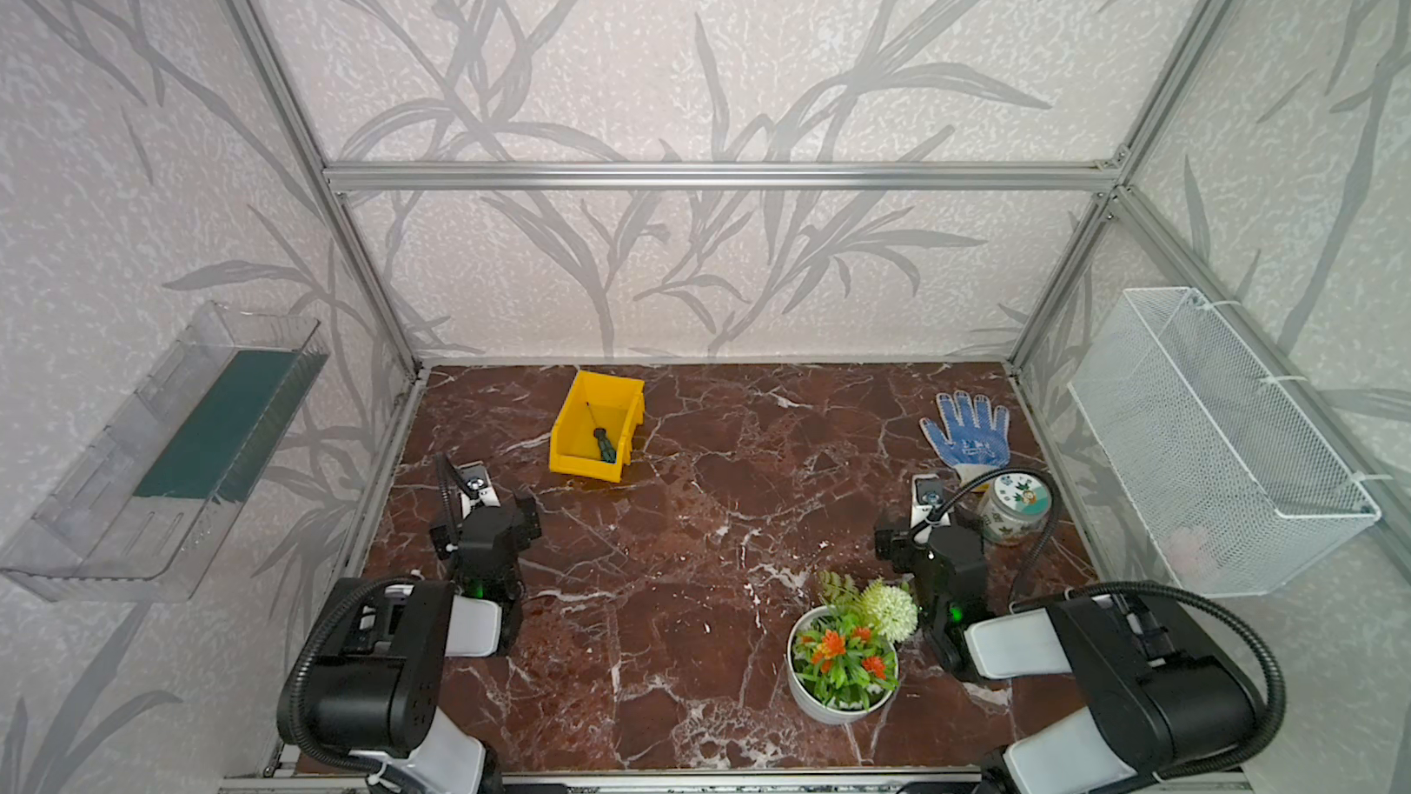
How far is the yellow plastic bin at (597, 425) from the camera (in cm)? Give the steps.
Physical size ≈ 18.4 cm
Opposite edges: (587, 476), (607, 374)
Size in pixels = √((607 - 587)² + (476 - 374)²) = 104 px
Focal length ≈ 640 px
Depth = focal length × physical size / size in pixels = 640 × 18.4 / 104 = 113.2 cm
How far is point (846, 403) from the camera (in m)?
1.187
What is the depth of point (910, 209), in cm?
103.9
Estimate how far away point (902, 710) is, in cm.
83.8
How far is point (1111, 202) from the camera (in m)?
0.977
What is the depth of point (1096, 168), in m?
0.957
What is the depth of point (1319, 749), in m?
0.692
